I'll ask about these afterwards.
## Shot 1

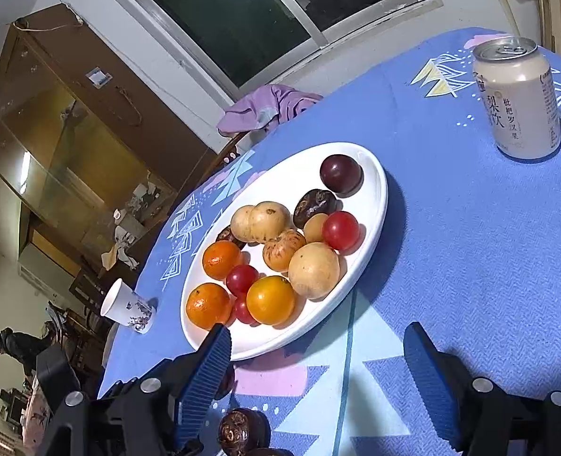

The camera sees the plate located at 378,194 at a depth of 8.6 inches.
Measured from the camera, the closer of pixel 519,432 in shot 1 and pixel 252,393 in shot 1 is pixel 519,432 in shot 1.
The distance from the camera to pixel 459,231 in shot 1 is 7.0 inches.
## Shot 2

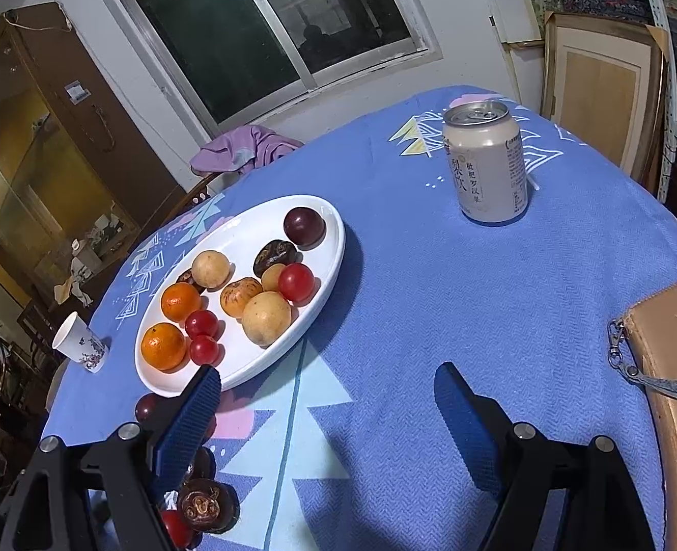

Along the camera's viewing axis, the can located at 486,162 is 7.8 inches out.
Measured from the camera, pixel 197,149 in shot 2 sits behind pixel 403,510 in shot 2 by 47.0 inches.
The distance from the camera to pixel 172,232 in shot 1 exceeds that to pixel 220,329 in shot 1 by 21.7 inches.
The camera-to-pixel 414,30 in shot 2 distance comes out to 40.4 inches.
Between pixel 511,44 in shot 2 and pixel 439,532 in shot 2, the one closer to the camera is pixel 439,532 in shot 2.
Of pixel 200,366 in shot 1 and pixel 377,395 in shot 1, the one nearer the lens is pixel 200,366 in shot 1.
